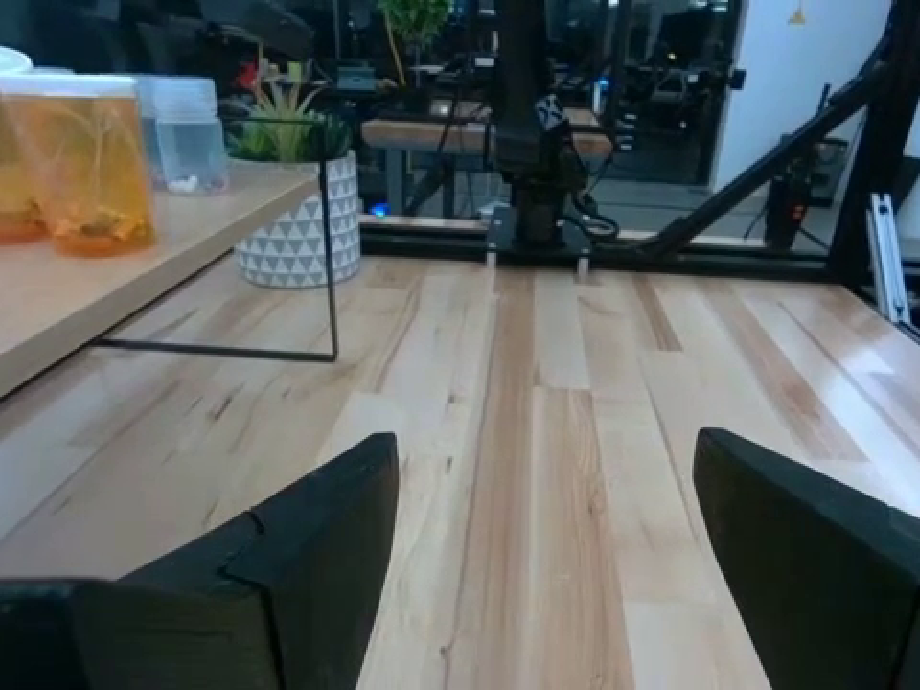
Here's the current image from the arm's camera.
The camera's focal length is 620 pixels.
**What is the current distance between the fingertips and the white cap located at <16, 85>?
A) 9.6 inches B) 20.4 inches**
A

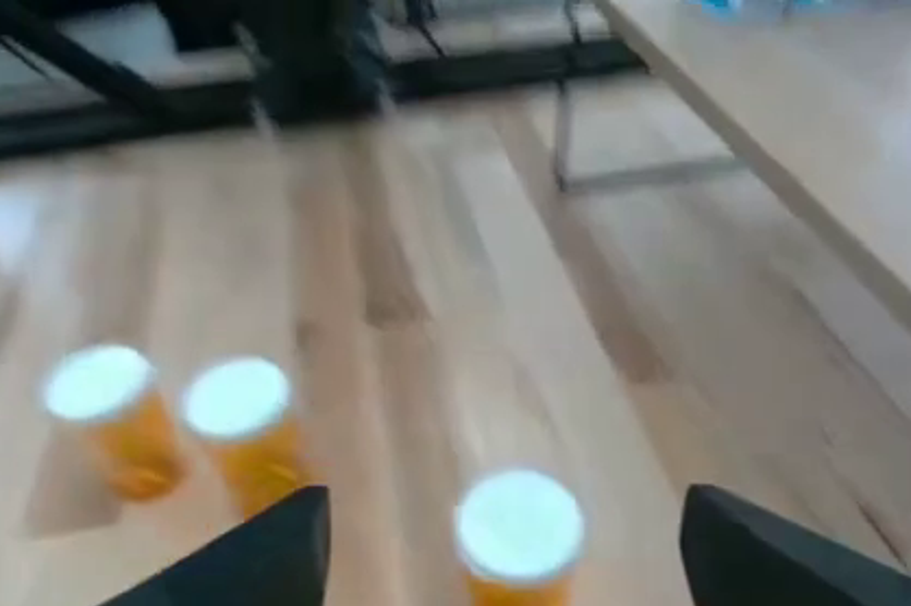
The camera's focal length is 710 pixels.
**What is the current distance between the fingertips and the orange white-capped bottle located at <519, 524>?
A) 5.7 inches B) 2.7 inches**
A

